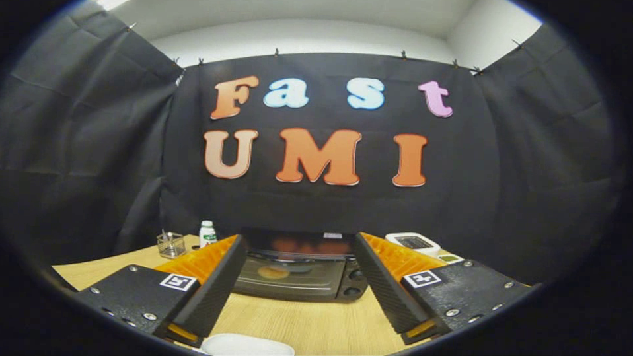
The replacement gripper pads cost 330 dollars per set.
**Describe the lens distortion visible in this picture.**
Wide fisheye curvature with dark corners

**If you measured straight from the point @ (413, 242) to the green label @ (207, 236) with a ruler, what would you get in inches?**
The vector from the point @ (413, 242) to the green label @ (207, 236) has a length of 24.9 inches.

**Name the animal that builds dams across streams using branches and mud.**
The beaver

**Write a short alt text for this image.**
A fisheye view of a two-fingered gripper facing a black toaster oven, with colorful letters spelling "Fast UMI" on a black backdrop.

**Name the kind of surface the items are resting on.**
A light wooden tabletop

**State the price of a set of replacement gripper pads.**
A set of replacement gripper pads costs 330 dollars.

**Which is the more distant of the black toaster oven @ (300, 270) and the point @ (413, 242)?**
In this photo, of the black toaster oven @ (300, 270) and the point @ (413, 242), the more distant one is the point @ (413, 242).

